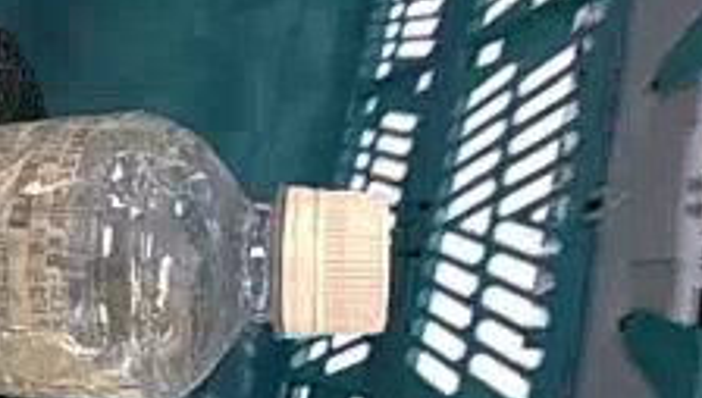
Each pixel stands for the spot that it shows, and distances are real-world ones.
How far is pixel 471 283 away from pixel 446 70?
12.2 cm

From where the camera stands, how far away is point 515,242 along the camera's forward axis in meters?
0.272

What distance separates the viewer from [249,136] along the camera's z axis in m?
0.406

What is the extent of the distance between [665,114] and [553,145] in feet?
0.150

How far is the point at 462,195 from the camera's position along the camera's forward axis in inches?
12.15

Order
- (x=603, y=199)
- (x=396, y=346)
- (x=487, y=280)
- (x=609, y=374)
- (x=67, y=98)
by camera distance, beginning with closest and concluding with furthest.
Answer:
(x=609, y=374) → (x=603, y=199) → (x=487, y=280) → (x=396, y=346) → (x=67, y=98)

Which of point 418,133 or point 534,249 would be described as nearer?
point 534,249

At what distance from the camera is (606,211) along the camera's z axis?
23.8 centimetres

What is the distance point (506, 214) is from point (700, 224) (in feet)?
0.254

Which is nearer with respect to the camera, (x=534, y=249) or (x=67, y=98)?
(x=534, y=249)

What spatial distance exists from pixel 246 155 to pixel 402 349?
159mm

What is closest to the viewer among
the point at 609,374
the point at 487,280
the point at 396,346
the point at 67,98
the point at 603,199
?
the point at 609,374

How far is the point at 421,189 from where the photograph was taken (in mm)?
335

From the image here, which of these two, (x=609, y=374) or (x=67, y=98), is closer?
(x=609, y=374)

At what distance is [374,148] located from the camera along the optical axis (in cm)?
38.8

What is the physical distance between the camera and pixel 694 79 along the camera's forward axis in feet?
0.764

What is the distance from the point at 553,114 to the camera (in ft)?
0.918

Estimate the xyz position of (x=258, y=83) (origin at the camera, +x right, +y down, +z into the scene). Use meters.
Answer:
(-0.056, -0.069, 0.413)

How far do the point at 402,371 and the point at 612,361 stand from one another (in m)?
0.106

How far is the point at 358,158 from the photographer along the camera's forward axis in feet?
1.311

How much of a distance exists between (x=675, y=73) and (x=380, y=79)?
196mm

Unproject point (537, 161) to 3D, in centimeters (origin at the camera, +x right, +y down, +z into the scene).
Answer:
(7.3, -1.4, 27.8)

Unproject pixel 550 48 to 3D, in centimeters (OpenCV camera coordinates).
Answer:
(8.2, -6.2, 29.8)
